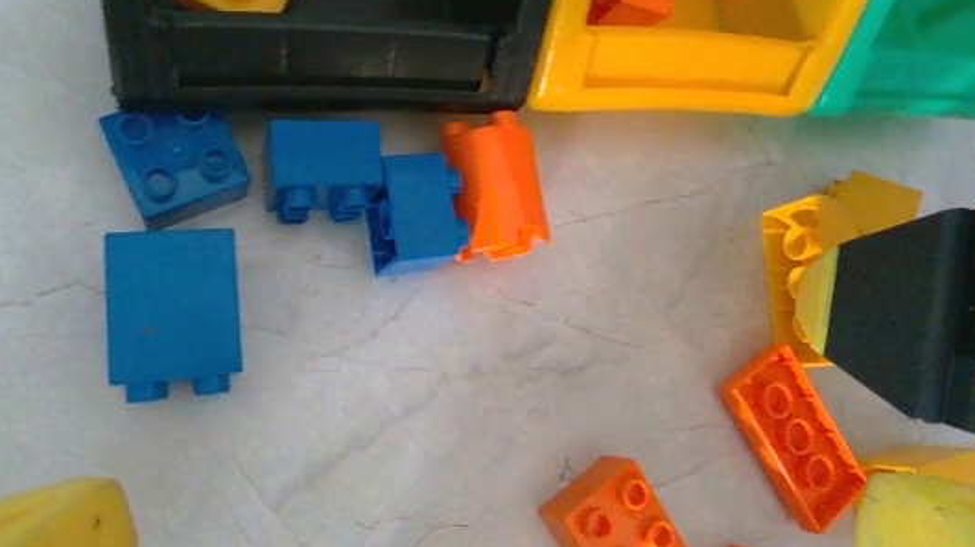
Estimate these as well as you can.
<question>Counting objects from the left edge of the photo, would the small blue plastic brick located at [172, 284] be counted before the long orange lego located at [500, 201]?</question>
<answer>Yes.</answer>
<question>Someone named the side of the long orange lego located at [500, 201] that the small blue plastic brick located at [172, 284] is on and got it right. Which side did they name, right or left?</question>
<answer>Left.</answer>
